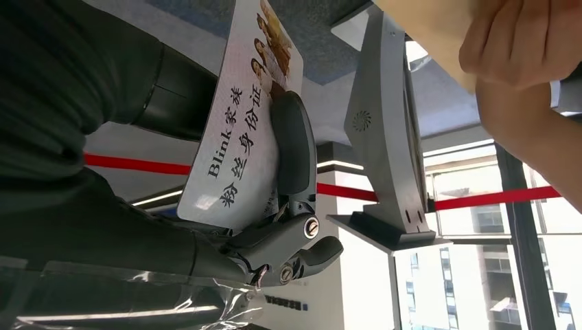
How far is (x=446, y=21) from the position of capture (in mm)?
307

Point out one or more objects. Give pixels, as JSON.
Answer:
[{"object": "id card", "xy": [241, 131]}]

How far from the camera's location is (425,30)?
32.1cm

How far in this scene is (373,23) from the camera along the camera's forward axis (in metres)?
1.289

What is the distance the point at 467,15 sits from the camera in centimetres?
29.8

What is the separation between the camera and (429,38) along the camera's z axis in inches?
13.18
